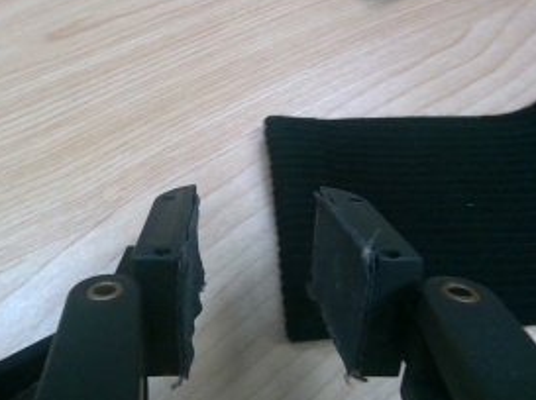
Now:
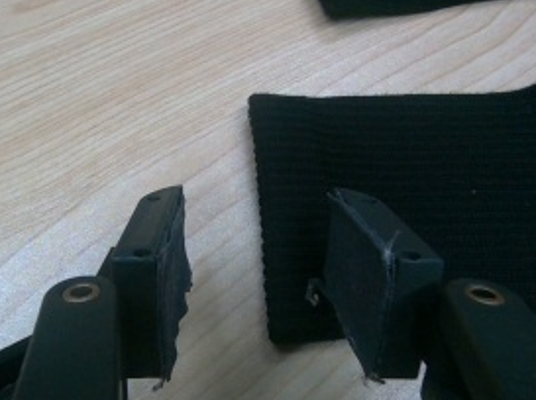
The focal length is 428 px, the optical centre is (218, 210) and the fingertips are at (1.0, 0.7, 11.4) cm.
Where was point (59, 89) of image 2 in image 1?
[90, 110]
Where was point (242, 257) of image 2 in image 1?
[260, 263]
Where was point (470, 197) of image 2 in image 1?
[466, 209]
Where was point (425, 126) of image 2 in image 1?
[424, 145]
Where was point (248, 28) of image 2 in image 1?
[262, 56]
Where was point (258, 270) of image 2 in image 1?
[276, 275]
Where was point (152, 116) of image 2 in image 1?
[175, 136]
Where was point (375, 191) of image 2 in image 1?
[380, 203]
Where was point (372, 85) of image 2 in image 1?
[376, 108]
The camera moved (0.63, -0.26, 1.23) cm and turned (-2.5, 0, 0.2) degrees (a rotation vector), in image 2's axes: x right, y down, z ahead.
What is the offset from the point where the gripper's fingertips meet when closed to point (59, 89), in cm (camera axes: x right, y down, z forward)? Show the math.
In image 1: (90, 110)
Lens distortion: small
Corrected for the turn = (90, 110) rotated by (2.5, 0, -0.2) degrees = (88, 91)
Disparity in x = 88 − 59 = 29 px
Pixels from centre = 88 − 218 = -130 px
Depth = (focal length × move right − pixels from centre × move ahead) ÷ disparity = (428 × 0.63 − (-130) × 1.23) ÷ 29 = (269.64 − (-159.9)) ÷ 29 = 429.54 ÷ 29 = 14.8 cm
Right of the camera = (x − centre x) × depth ÷ focal length = (59 − 218) × 14.8 ÷ 428 = -5.5 cm
Down from the camera = (y − centre y) × depth ÷ focal length = (89 − 210) × 14.8 ÷ 428 = -4.2 cm
Offset = (right, down, depth) − fingertips = (-5.5, -4.2, 14.8) − (1.0, 0.7, 11.4) = (-6.5, -4.9, 3.4) cm
Would closing now pinch that exact spot? no
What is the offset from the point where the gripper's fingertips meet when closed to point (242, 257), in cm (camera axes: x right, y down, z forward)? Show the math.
In image 1: (260, 263)
Lens distortion: small
Corrected for the turn = (260, 263) rotated by (2.5, 0, -0.2) degrees = (260, 244)
Disparity in x = 260 − 242 = 18 px
Pixels from centre = 260 − 218 = 42 px
Depth = (focal length × move right − pixels from centre × move ahead) ÷ disparity = (428 × 0.63 − 42 × 1.23) ÷ 18 = (269.64 − 51.66) ÷ 18 = 217.98 ÷ 18 = 12.1 cm
Right of the camera = (x − centre x) × depth ÷ focal length = (242 − 218) × 12.1 ÷ 428 = 0.7 cm
Down from the camera = (y − centre y) × depth ÷ focal length = (257 − 210) × 12.1 ÷ 428 = 1.3 cm
Offset = (right, down, depth) − fingertips = (0.7, 1.3, 12.1) − (1.0, 0.7, 11.4) = (-0.3, 0.6, 0.7) cm
Would closing now pinch that exact spot? maybe
